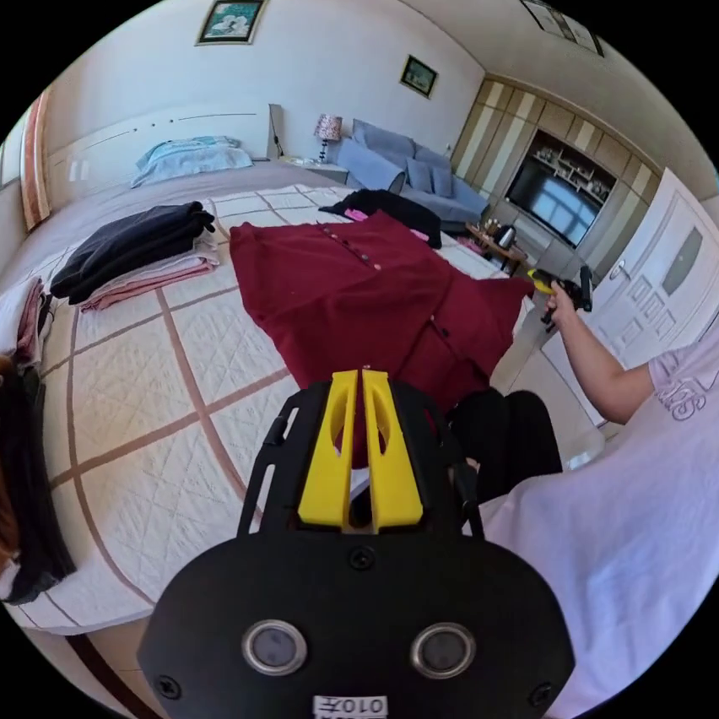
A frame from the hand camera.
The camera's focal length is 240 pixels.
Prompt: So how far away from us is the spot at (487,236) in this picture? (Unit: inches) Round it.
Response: 72 in

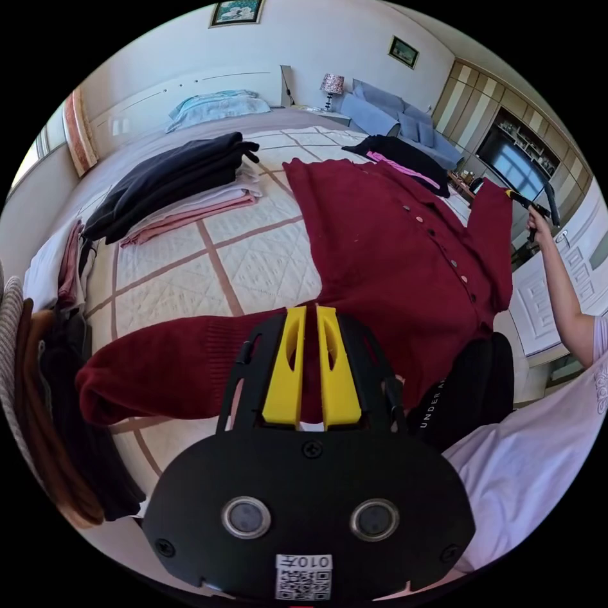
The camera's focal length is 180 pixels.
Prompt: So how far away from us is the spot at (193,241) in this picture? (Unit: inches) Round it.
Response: 9 in

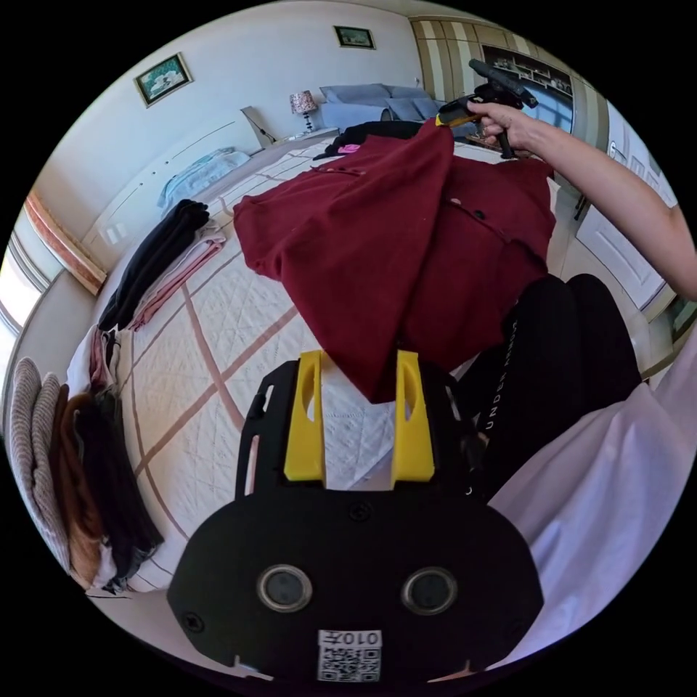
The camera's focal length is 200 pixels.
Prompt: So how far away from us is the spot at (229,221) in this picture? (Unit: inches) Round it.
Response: 14 in

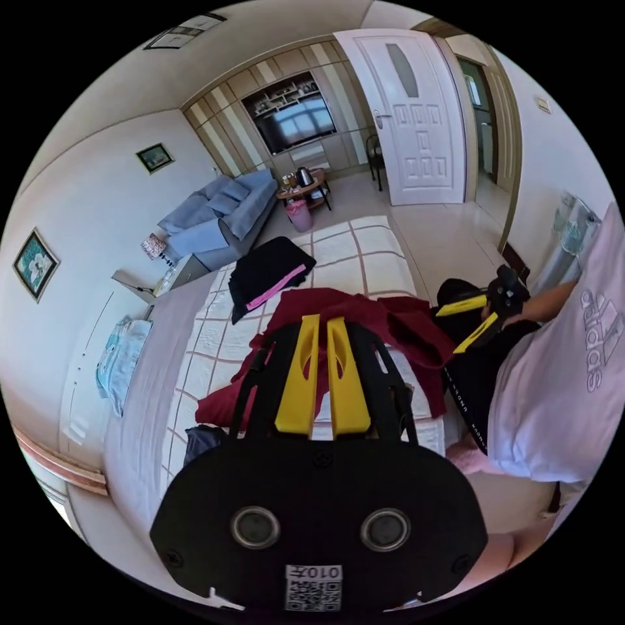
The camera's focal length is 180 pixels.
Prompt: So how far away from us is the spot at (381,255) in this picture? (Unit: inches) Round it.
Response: 23 in

